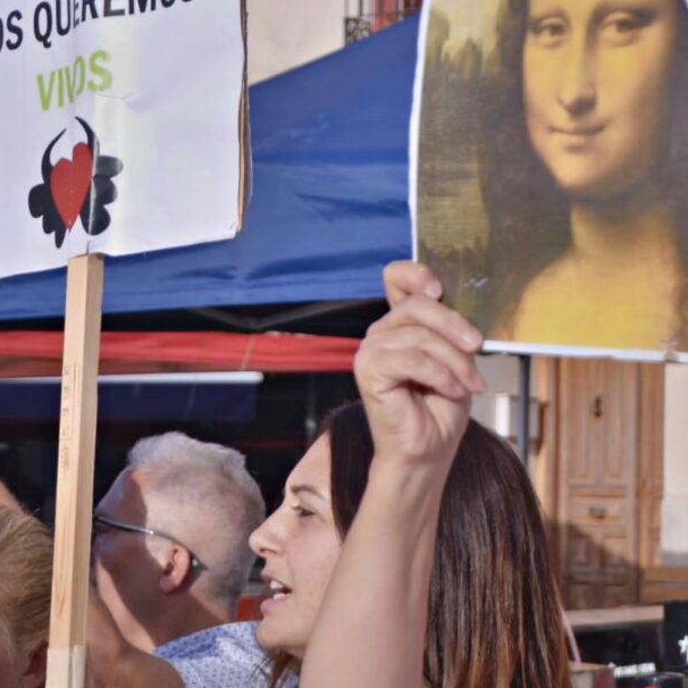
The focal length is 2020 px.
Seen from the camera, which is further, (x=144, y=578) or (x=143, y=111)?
(x=144, y=578)

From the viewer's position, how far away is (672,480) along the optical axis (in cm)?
1007

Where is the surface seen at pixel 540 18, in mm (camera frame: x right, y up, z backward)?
(212, 351, -2166)

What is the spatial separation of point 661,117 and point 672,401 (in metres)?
8.08

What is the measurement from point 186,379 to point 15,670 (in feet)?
27.2

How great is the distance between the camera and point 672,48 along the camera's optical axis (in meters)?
2.07

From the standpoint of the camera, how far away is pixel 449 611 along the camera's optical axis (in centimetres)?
253

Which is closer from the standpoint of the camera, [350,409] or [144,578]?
[350,409]

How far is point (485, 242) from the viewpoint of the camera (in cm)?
217

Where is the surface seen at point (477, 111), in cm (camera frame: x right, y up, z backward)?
(15, 25, -219)

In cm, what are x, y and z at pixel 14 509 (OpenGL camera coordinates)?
(-50, -25, -308)

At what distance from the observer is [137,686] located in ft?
10.0

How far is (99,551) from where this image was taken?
3910 millimetres

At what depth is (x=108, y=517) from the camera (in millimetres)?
3905

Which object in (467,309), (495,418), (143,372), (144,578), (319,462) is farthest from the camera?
(495,418)

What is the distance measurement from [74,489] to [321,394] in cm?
895

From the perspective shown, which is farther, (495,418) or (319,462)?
(495,418)

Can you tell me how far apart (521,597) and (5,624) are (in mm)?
789

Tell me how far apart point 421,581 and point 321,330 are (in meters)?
4.44

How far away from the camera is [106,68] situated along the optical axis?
2902mm

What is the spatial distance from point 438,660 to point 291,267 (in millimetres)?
2741

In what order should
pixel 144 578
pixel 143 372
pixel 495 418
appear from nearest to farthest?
1. pixel 144 578
2. pixel 143 372
3. pixel 495 418

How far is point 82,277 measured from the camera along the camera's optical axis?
2.84 meters
